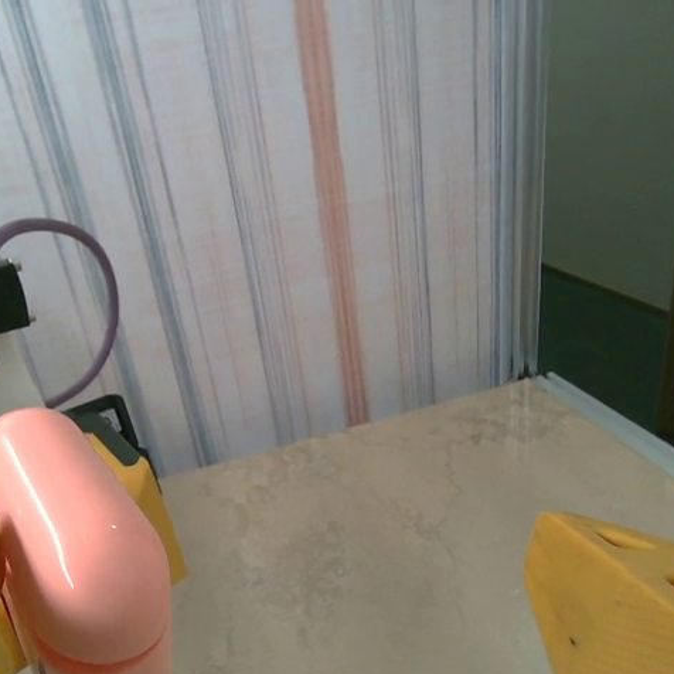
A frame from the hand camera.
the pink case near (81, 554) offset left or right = 2.8 cm to the left
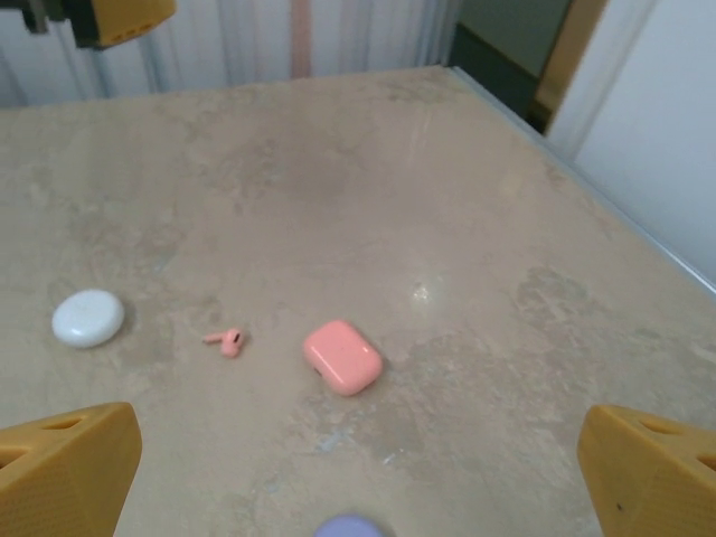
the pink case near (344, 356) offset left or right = 1.2 cm to the left
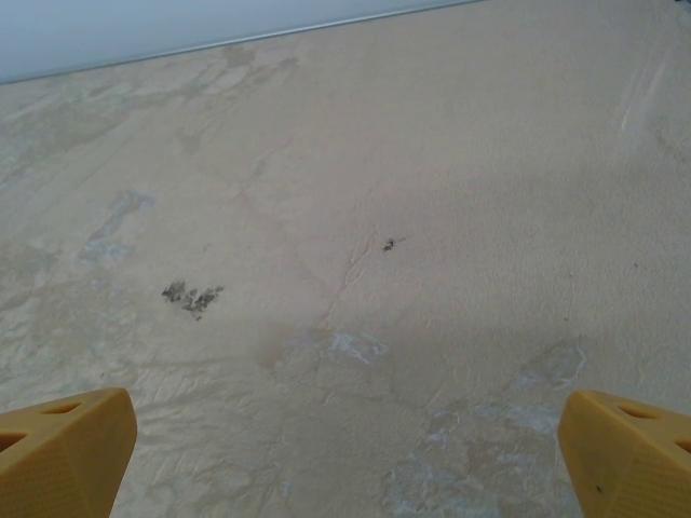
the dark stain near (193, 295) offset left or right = 7.5 cm to the left
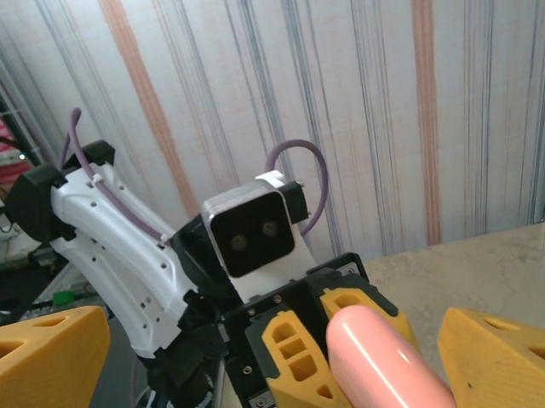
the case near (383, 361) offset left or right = 3.4 cm to the right
